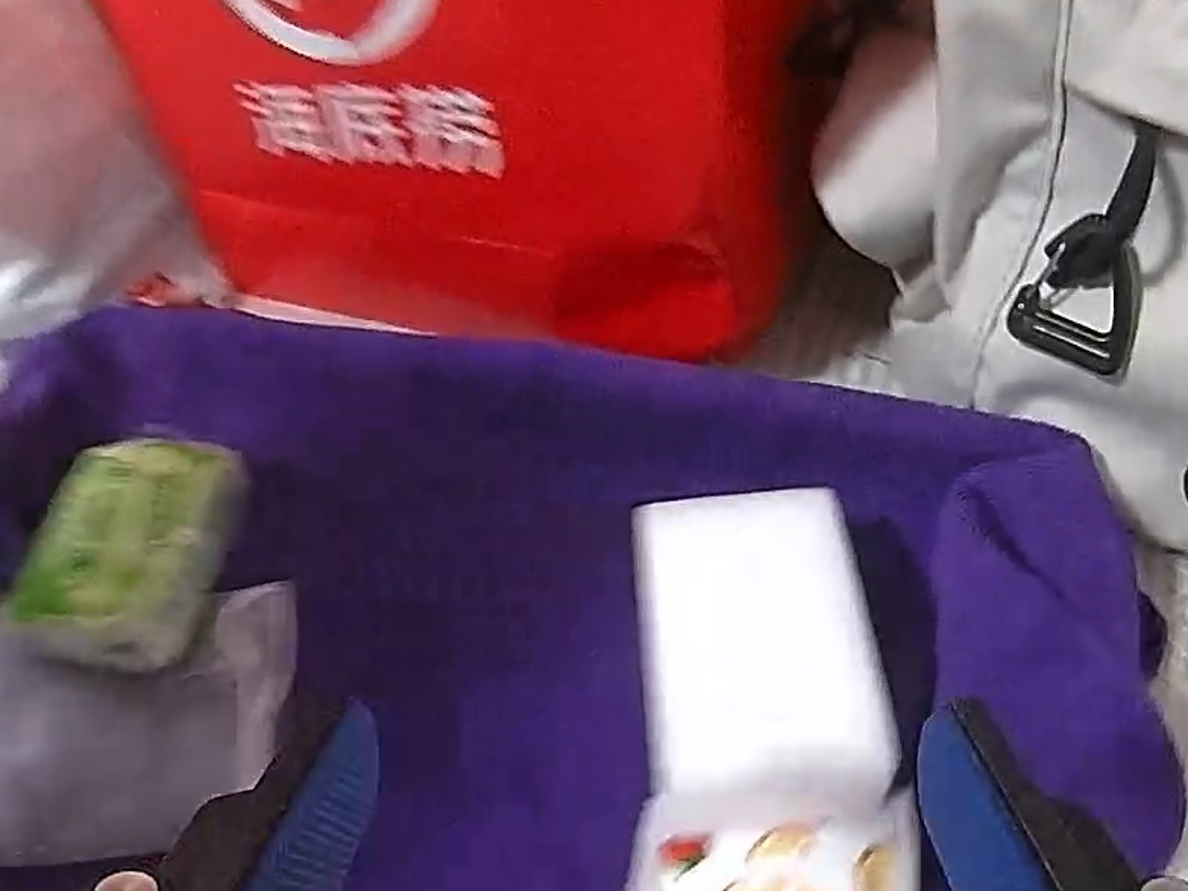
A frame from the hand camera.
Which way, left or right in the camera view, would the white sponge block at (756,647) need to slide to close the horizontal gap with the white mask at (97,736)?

left

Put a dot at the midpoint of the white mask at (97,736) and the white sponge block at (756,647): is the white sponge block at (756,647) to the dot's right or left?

right

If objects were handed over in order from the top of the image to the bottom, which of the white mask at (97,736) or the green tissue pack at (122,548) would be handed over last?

the white mask

